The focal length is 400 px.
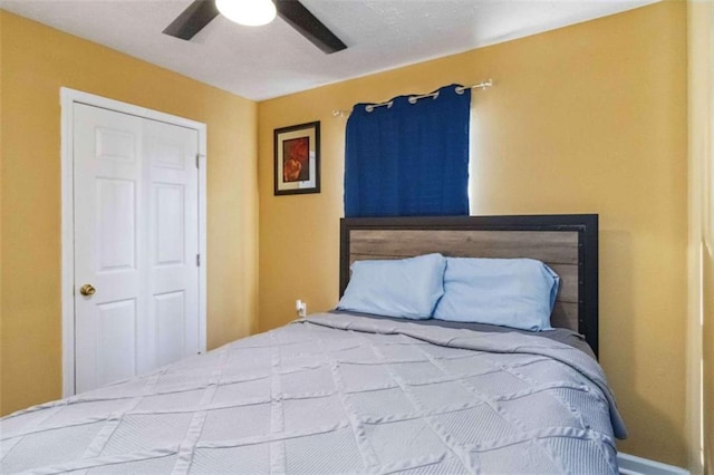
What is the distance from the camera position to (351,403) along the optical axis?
1140 mm

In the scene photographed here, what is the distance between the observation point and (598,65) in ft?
7.02

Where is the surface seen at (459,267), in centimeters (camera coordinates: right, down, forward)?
(59, 17, 229)

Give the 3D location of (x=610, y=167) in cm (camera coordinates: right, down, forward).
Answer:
(134, -37, 210)

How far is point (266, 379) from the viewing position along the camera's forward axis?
1.33 metres

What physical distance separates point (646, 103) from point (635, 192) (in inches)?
17.8

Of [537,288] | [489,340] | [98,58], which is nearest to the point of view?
[489,340]

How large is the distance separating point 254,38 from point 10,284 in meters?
1.89

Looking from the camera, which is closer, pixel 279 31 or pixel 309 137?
pixel 279 31

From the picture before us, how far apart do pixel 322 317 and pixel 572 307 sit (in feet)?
4.36

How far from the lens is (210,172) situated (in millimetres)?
3135

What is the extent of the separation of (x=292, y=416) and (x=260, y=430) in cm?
10

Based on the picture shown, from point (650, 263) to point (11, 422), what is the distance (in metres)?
2.63

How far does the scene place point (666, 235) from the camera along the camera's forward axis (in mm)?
1966

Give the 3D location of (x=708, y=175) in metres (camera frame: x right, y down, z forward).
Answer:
(1.35, -0.24, 1.52)

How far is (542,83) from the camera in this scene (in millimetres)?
2285

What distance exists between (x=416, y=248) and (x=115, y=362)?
6.71ft

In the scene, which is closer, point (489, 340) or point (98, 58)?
point (489, 340)

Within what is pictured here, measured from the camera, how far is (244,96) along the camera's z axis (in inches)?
133

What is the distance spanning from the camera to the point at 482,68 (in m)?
2.47

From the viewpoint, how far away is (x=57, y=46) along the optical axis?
2.25 metres

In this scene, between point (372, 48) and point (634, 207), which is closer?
point (634, 207)

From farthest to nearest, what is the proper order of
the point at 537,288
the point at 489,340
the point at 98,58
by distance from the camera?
the point at 98,58 → the point at 537,288 → the point at 489,340
